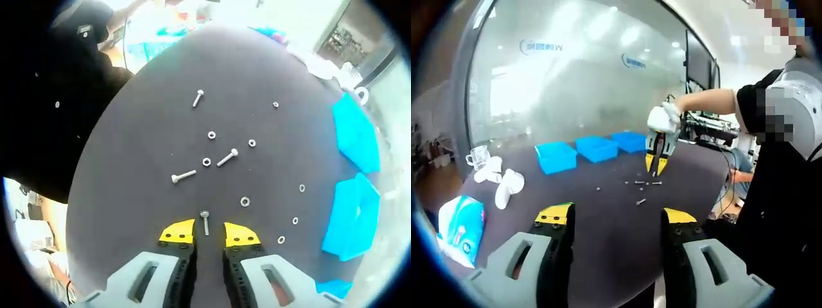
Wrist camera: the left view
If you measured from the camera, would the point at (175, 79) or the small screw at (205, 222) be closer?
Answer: The small screw at (205, 222)
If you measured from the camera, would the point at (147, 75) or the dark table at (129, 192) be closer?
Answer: The dark table at (129, 192)
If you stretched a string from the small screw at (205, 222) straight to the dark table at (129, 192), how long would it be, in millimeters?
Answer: 88 mm
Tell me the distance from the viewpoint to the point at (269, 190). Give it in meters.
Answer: 0.14 m
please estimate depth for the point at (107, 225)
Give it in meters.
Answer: 0.11 m
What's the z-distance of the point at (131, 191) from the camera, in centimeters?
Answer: 12 cm
